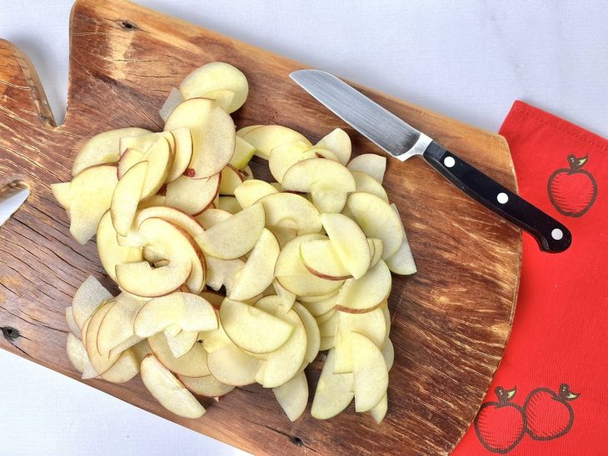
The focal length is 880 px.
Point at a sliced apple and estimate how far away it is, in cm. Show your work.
Location: (103, 148)
Edge pixels: (72, 167), (142, 128)
Apparent size = √((142 - 72)² + (167 - 128)²) = 80 px
Real size ≈ 5.5 cm
Distance from the camera = focal length · real size / apparent size = 880 · 5.5 / 80 = 60.5 cm
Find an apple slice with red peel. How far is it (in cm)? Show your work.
Location: (91, 200)
Edge pixels: (77, 240), (103, 165)
Apparent size = √((103 - 77)² + (240 - 165)²) = 79 px
Real size ≈ 5.4 cm
Distance from the camera = focal length · real size / apparent size = 880 · 5.4 / 79 = 60.2 cm
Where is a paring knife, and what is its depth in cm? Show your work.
Location: (432, 155)
Edge pixels: (292, 72), (570, 242)
Apparent size = √((570 - 292)² + (242 - 72)²) = 326 px
Real size ≈ 22.3 cm
Distance from the camera = focal length · real size / apparent size = 880 · 22.3 / 326 = 60.2 cm
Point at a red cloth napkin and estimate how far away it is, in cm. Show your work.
Location: (553, 304)
Edge pixels: (543, 453), (565, 121)
Apparent size = √((565 - 543)² + (453 - 121)²) = 333 px
Real size ≈ 23.7 cm
Distance from the camera = focal length · real size / apparent size = 880 · 23.7 / 333 = 62.6 cm
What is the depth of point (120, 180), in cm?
57.0
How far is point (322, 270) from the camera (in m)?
0.566
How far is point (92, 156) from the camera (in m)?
0.601
